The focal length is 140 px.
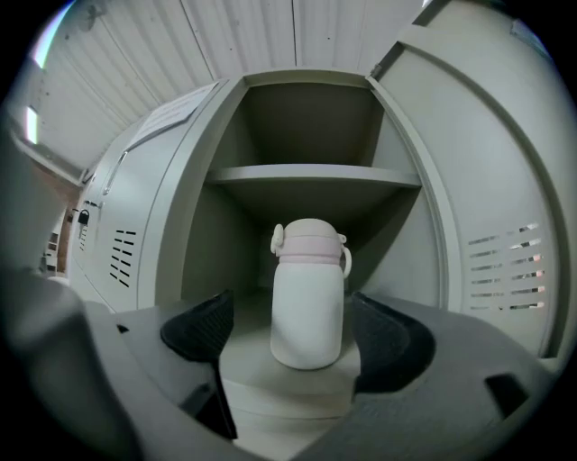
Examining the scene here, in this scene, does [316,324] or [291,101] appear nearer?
[316,324]

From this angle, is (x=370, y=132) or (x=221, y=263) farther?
(x=370, y=132)

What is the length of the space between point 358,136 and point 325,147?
93 millimetres

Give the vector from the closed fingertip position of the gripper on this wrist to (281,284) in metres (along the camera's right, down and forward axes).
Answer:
(-0.001, -0.001, 0.009)

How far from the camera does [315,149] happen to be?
34.7 cm

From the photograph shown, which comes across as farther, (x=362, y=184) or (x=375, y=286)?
(x=375, y=286)

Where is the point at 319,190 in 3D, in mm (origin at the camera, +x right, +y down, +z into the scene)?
(45, -57, 203)

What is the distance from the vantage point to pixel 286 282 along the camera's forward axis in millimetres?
114

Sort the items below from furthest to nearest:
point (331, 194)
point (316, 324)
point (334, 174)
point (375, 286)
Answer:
point (375, 286) > point (331, 194) > point (334, 174) > point (316, 324)

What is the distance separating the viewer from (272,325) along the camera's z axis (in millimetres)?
112

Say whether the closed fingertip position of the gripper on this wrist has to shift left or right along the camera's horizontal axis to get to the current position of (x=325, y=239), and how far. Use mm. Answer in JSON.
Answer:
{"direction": "right", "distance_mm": 38}

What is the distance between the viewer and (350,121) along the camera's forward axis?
0.253 metres

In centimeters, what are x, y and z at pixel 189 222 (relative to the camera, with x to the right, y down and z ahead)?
(-10.2, -0.5, 12.0)

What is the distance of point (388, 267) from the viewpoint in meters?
0.222

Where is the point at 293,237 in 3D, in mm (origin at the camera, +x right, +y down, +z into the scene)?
(3, 9, 124)

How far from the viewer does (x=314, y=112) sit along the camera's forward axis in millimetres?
246

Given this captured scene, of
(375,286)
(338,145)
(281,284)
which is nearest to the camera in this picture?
(281,284)

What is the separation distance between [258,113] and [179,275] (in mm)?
335

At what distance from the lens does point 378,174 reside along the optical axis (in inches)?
6.22

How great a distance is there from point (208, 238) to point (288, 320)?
164mm

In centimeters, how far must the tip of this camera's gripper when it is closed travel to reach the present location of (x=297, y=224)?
6.2

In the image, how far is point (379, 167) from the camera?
0.258m

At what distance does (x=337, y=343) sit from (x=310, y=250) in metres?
0.095

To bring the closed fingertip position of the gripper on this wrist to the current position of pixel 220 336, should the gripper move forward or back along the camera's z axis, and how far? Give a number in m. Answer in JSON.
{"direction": "back", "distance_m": 0.051}

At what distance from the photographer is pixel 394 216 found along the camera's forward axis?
0.208 metres

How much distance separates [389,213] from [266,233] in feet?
1.102

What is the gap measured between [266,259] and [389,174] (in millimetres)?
373
